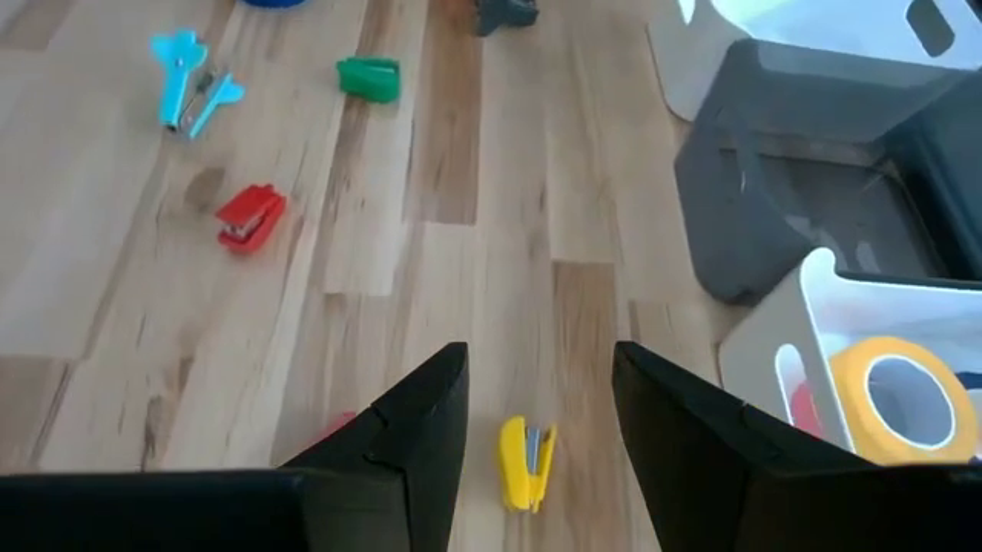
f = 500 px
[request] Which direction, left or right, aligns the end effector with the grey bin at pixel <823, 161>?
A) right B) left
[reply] A
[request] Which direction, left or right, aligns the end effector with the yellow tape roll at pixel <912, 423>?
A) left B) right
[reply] B
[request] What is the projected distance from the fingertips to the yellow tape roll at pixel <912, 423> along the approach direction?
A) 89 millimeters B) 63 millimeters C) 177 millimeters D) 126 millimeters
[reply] A
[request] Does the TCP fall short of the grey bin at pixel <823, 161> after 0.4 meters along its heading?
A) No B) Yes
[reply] A
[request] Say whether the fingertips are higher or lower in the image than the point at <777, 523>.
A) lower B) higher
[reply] B
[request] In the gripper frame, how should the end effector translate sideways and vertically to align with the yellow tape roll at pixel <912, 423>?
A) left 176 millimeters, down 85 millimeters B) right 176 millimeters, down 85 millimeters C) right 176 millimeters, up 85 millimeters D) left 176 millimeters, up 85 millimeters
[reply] B
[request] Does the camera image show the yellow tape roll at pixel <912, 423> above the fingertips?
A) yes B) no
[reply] B
